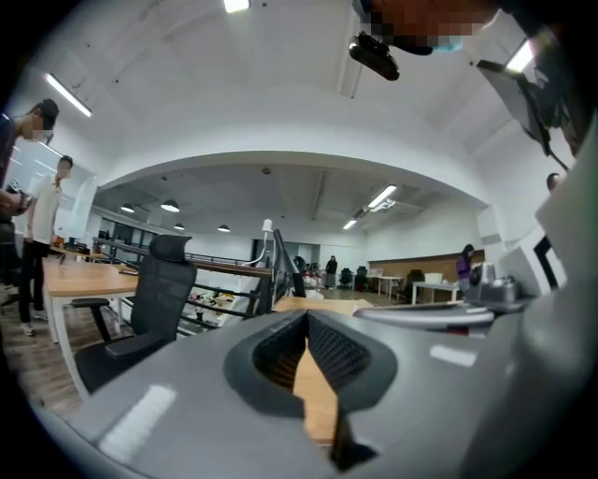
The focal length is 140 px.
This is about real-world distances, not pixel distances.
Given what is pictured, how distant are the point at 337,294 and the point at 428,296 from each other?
2811 mm

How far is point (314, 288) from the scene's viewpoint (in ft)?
6.79

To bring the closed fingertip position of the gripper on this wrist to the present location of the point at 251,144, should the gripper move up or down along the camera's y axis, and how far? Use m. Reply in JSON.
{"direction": "up", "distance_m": 1.042}

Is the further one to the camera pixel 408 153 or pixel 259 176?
pixel 259 176

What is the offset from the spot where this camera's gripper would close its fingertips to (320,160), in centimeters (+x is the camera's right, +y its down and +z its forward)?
(16.9, -86.3, 121.1)

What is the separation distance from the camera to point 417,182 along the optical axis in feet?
4.55

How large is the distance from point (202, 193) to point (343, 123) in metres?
4.80

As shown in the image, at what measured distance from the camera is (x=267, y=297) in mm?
1081

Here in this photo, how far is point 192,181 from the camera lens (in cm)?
342.1

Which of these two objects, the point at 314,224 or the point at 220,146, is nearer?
the point at 220,146

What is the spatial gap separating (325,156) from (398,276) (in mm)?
4580

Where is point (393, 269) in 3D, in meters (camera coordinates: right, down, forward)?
(3.157, 1.067, 4.381)

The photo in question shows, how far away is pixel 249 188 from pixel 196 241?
3284mm

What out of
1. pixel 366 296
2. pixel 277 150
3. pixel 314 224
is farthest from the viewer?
pixel 314 224

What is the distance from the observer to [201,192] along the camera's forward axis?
403.1 centimetres

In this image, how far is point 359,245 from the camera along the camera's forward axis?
586.2 cm

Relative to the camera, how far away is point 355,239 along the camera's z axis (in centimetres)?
591.1

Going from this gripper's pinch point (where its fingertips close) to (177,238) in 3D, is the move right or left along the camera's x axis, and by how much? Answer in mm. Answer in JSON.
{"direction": "left", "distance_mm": 738}

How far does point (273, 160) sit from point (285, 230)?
456.2cm

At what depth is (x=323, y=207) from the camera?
5.09m

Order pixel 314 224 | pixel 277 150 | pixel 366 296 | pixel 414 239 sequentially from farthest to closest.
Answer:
pixel 314 224 > pixel 366 296 > pixel 414 239 > pixel 277 150

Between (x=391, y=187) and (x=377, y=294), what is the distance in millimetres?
3720

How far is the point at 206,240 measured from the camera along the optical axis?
499.3 centimetres

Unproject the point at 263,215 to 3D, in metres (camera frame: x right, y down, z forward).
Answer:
(-1.610, -0.970, 5.537)

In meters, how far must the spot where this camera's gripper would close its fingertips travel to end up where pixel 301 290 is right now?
1.52

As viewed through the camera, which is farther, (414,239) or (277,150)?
(414,239)

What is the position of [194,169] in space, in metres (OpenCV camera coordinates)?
(-2.854, -1.831, 2.922)
